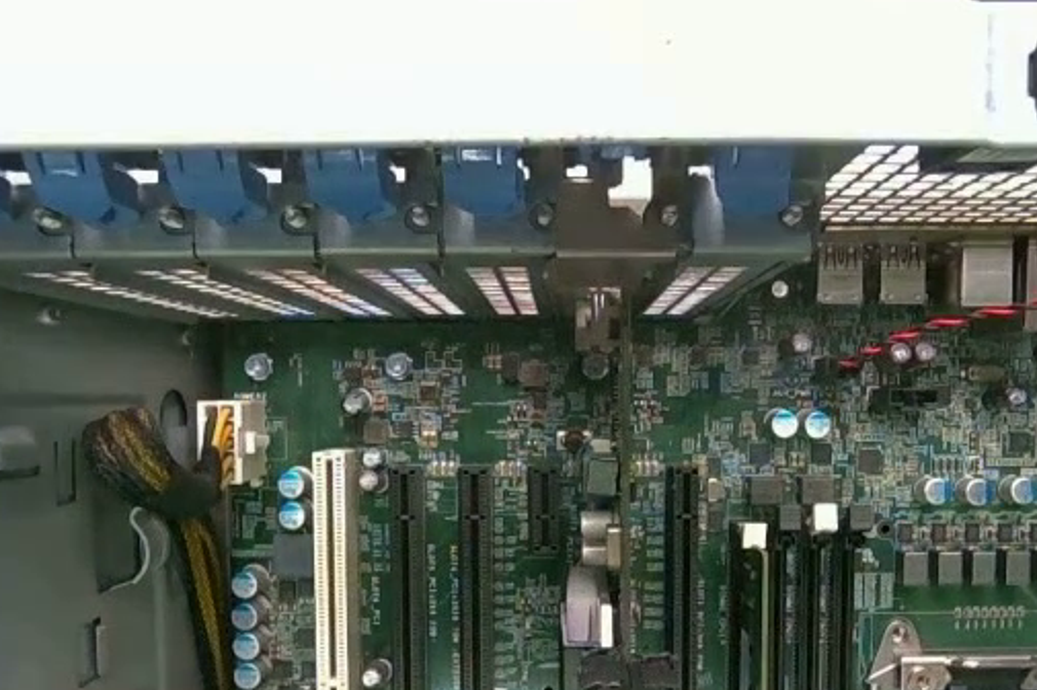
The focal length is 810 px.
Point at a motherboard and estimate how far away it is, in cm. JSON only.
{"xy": [867, 549], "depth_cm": 24.4}
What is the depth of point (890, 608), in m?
0.245
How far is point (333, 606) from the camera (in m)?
0.232
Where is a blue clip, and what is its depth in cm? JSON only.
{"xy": [214, 183], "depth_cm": 12.0}
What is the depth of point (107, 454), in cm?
17.2
